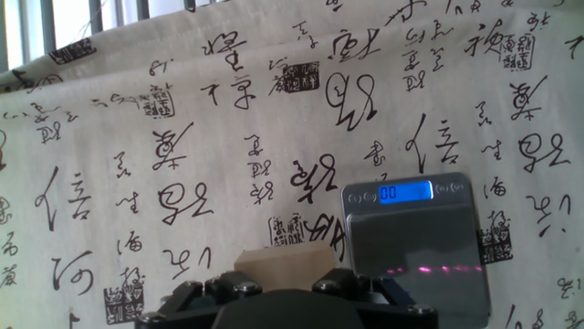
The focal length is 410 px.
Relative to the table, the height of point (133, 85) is 3 centimetres.
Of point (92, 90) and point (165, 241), point (165, 241) is lower.
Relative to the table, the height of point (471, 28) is 2 centimetres.
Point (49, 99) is 4 centimetres above the table.
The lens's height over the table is 33 centimetres.
